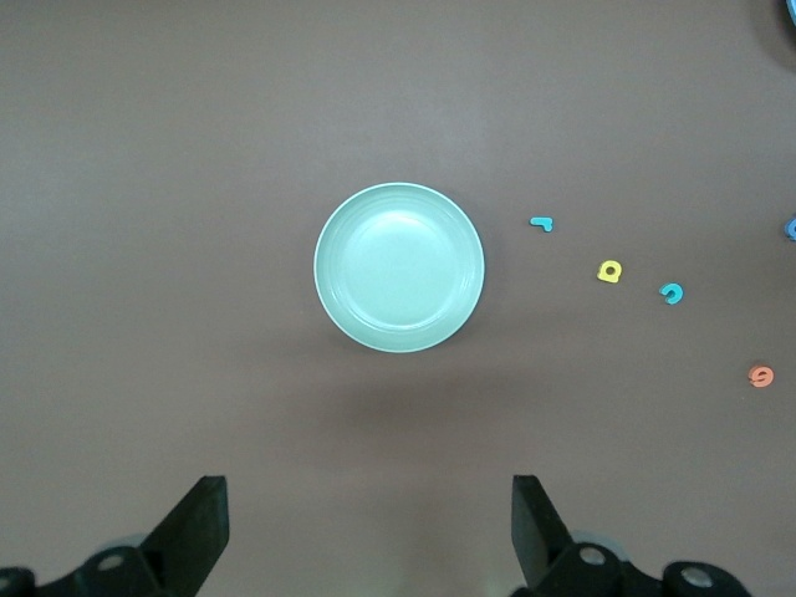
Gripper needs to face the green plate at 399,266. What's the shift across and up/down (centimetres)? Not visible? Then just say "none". right: 0.7 cm / up: 7.0 cm
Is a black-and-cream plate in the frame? no
